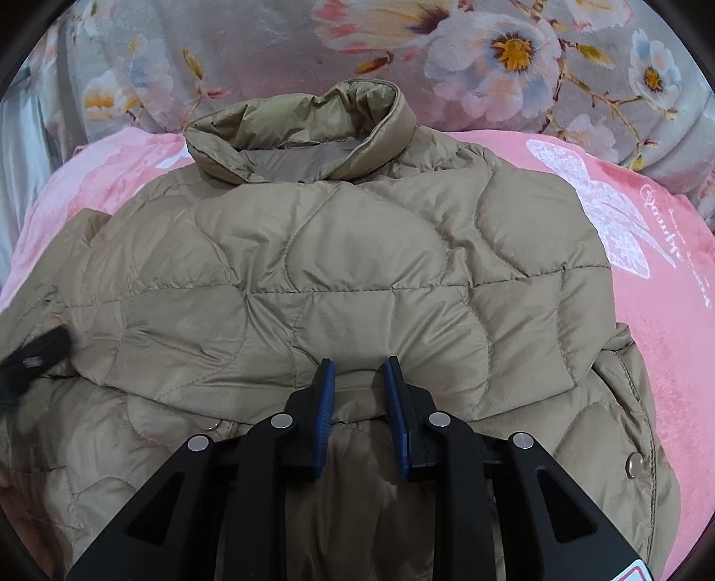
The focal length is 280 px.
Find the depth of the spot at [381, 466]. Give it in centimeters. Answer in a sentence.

The spot at [381, 466] has a depth from the camera of 8.5 cm.

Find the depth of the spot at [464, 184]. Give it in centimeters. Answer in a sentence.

The spot at [464, 184] has a depth from the camera of 16.8 cm.

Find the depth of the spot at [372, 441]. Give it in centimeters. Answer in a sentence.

The spot at [372, 441] has a depth from the camera of 9.2 cm.

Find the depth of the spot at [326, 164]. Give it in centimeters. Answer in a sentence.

The spot at [326, 164] has a depth from the camera of 23.2 cm.

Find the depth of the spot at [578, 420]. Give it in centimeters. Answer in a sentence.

The spot at [578, 420] has a depth from the camera of 7.8 cm.

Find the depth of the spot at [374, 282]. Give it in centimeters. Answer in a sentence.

The spot at [374, 282] has a depth from the camera of 13.0 cm.

